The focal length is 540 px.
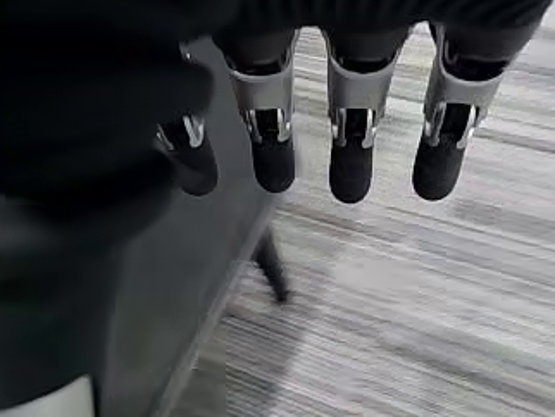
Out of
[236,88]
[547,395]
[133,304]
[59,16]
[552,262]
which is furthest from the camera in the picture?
[552,262]

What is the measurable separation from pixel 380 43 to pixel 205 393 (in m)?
0.569

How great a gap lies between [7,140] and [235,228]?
1.150 feet

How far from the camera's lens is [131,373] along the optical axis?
32.2 centimetres

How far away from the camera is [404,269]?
2.174ft

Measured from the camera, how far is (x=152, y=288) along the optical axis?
12.77 inches

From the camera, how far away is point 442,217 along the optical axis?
691mm

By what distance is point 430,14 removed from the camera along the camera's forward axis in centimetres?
8.0

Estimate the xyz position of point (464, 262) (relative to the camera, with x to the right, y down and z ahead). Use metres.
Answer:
(0.229, 0.065, 0.649)

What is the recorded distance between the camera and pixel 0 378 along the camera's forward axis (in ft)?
0.196

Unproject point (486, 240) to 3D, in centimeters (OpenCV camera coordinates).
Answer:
(25.8, 3.9, 65.9)

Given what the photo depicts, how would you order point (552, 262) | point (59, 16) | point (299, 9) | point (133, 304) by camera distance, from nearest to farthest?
point (59, 16) → point (299, 9) → point (133, 304) → point (552, 262)

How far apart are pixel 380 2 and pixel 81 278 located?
0.171ft

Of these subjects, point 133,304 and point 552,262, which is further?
point 552,262

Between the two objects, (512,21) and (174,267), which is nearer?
(512,21)

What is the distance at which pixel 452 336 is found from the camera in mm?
600

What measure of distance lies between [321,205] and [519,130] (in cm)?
28.0

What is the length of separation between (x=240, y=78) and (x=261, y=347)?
533 mm

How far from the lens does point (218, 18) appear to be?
0.221 ft

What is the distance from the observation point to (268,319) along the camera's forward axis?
667mm

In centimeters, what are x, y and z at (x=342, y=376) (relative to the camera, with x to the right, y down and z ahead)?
(7.5, 19.4, 60.3)

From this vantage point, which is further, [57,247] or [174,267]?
[174,267]
